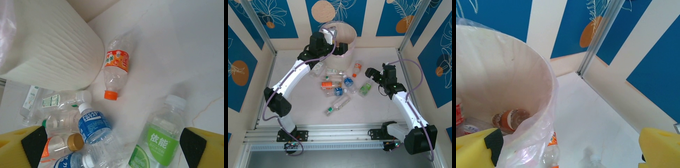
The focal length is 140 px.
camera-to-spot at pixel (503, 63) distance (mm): 339
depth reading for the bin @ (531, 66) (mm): 305
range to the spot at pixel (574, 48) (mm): 651
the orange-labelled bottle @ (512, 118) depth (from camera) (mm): 337
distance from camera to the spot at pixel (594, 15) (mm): 576
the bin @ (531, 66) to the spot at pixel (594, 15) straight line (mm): 416
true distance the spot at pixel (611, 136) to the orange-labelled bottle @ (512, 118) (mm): 405
